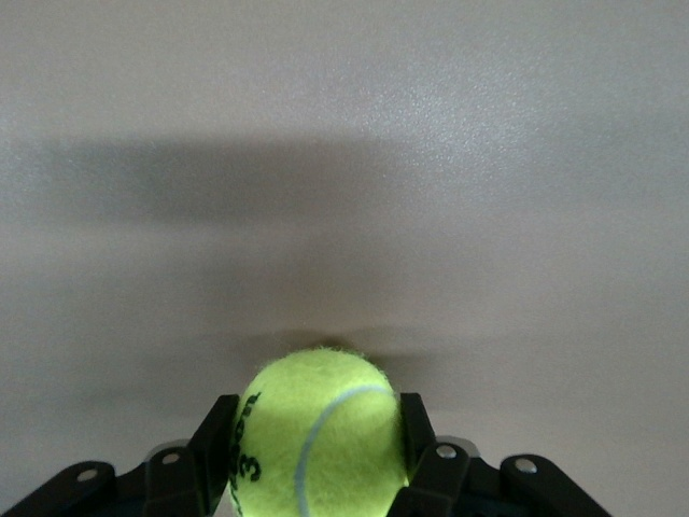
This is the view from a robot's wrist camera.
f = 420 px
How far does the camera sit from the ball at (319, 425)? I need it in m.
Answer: Depth: 0.12 m.
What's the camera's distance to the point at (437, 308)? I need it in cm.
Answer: I'd say 17 cm.
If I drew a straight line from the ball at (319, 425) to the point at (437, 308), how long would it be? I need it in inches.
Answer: About 3 in, straight-line.
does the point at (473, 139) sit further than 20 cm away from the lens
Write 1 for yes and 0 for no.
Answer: 0
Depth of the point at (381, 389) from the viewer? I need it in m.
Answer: Approximately 0.14 m.
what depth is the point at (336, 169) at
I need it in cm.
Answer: I'd estimate 15 cm.
